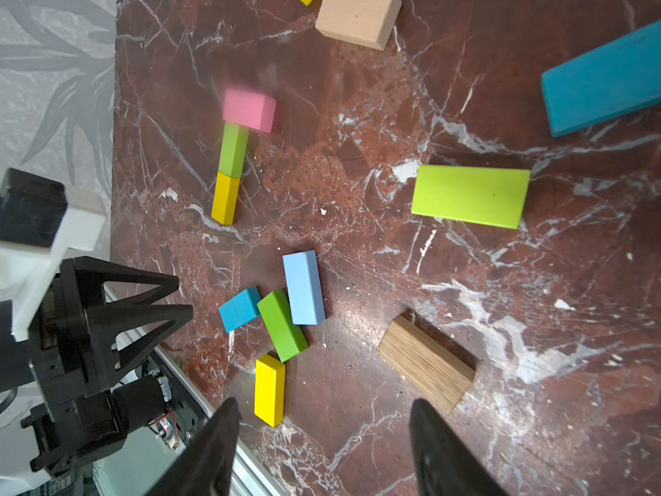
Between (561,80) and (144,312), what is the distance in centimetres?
30.0

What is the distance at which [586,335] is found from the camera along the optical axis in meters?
0.157

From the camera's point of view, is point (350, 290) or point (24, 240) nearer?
point (24, 240)

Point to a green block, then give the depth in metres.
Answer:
(233, 149), 0.291 metres

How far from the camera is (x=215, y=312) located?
0.356m

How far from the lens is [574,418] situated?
16.3cm

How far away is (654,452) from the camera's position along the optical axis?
14.7 cm

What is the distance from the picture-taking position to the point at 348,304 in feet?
0.793

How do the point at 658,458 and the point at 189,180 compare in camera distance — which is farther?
the point at 189,180

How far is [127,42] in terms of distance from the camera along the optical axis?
432 mm

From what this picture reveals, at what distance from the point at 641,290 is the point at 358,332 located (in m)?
0.168

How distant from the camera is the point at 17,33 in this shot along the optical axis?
0.409 meters

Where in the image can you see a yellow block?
(226, 199)

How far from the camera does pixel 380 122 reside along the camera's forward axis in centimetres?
21.3

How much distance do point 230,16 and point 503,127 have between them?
29.2cm

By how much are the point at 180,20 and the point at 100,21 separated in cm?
25.9

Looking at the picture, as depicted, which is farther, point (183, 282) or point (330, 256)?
point (183, 282)

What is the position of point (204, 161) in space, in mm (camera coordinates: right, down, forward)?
(-157, -99, 345)

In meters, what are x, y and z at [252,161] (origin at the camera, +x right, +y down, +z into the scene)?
(-0.083, -0.084, 0.296)
